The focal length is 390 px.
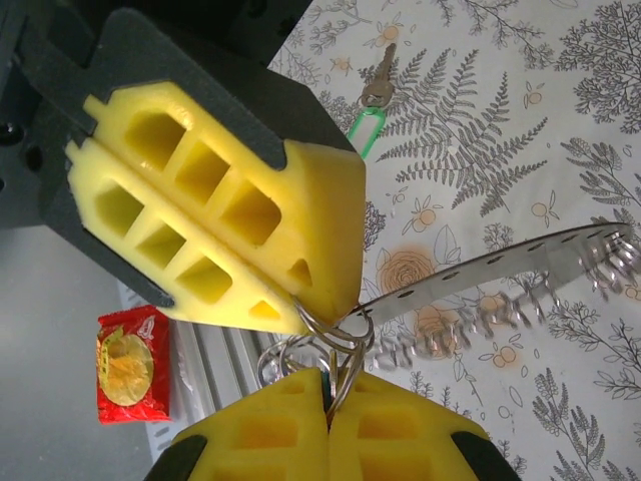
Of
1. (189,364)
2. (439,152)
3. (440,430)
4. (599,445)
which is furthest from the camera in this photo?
(189,364)

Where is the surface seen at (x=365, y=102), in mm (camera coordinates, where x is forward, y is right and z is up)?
(304, 32, 107)

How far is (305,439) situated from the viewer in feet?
0.20

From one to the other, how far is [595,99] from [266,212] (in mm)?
241

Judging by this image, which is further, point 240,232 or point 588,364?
point 588,364

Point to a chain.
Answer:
[517,309]

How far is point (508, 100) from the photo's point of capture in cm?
25.4

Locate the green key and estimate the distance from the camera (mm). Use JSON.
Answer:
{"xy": [372, 102], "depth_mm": 302}

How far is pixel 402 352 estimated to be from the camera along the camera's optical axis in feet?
0.83

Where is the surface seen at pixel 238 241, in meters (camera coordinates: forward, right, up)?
(0.079, -0.017, 0.000)

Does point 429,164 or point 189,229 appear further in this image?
point 429,164

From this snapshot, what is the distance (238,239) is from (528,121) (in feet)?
0.77

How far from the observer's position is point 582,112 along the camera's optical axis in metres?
0.23

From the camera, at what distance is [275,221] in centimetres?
8.4

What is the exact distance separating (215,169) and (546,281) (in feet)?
0.70

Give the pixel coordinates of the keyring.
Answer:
(336, 336)

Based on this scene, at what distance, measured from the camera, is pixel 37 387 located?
438 mm

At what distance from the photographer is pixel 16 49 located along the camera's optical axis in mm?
78

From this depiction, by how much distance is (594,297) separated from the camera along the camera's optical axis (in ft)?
0.69

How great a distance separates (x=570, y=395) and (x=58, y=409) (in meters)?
0.47
